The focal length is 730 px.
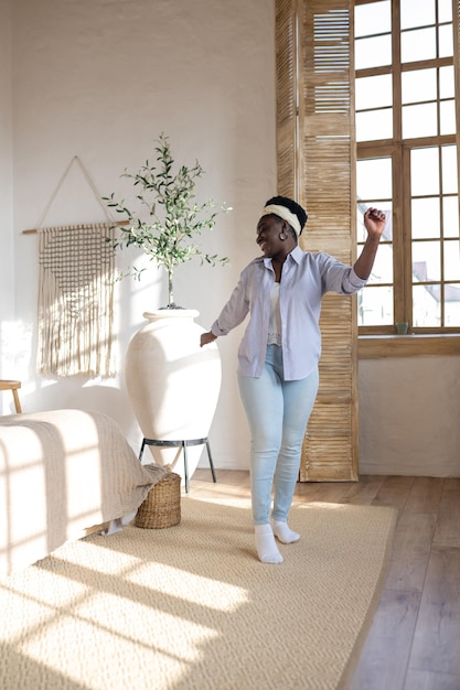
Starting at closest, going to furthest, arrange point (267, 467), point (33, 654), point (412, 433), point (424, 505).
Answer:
1. point (33, 654)
2. point (267, 467)
3. point (424, 505)
4. point (412, 433)

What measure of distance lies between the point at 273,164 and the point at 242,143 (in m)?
0.26

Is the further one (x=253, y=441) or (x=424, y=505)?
(x=424, y=505)

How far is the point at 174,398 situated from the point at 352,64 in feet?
7.21

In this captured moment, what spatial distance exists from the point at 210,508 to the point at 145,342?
943mm

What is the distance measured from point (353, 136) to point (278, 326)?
191 cm

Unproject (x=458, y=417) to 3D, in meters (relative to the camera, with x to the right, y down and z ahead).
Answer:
(1.38, 0.44, 4.39)

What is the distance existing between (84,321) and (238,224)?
1.28 metres

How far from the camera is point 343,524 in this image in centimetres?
323

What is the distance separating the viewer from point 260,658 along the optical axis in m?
1.84

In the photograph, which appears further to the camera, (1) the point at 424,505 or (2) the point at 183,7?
(2) the point at 183,7

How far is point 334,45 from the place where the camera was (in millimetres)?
4254

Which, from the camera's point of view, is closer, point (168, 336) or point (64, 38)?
point (168, 336)

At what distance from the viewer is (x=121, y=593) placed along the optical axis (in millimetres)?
2346

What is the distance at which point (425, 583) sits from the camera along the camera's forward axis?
8.07 ft

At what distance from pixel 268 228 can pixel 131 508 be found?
131cm

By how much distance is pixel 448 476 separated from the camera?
4363 millimetres

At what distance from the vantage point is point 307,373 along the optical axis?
9.04ft

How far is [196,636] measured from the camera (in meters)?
1.98

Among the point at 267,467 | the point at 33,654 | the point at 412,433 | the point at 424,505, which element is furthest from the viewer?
the point at 412,433

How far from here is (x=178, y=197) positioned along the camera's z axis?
4176 millimetres

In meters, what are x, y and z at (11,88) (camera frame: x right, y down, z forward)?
(-1.59, -1.86, 5.27)

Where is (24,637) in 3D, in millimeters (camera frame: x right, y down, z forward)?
(-559, 798, 1978)
